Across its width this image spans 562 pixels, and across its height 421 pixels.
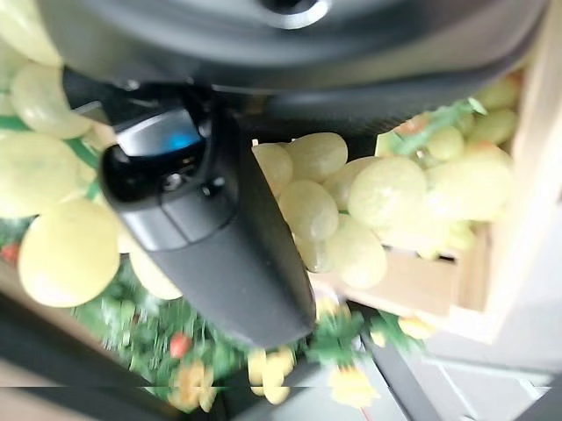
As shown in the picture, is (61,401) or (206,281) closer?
(206,281)

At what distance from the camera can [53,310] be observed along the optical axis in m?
0.135

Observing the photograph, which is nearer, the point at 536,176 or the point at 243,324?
the point at 243,324

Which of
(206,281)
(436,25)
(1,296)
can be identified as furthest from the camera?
(1,296)

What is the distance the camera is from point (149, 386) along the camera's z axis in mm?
183

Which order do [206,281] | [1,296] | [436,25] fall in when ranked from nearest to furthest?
[436,25] → [206,281] → [1,296]

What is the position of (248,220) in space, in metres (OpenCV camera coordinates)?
(-0.007, 0.000, 0.058)

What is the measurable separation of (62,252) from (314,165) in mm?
91

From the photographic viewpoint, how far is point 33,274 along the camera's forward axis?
2.96 inches

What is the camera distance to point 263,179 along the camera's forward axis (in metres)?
0.068

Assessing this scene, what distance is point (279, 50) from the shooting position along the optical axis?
0.042m

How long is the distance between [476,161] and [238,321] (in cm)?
13.9

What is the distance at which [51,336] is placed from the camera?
13.4 centimetres

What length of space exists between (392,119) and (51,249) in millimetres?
105

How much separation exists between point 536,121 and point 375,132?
9.5 centimetres

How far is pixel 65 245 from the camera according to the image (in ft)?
0.259

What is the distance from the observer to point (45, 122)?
76 millimetres

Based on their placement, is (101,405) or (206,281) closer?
(206,281)

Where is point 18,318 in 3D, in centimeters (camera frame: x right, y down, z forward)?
(-12.2, 4.7, 12.1)

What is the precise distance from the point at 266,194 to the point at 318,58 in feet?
0.107

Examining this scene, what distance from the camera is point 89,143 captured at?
0.084 metres

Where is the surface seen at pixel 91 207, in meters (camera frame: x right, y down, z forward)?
(-0.060, -0.004, 0.085)

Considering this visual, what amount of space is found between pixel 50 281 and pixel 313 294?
8.1 cm
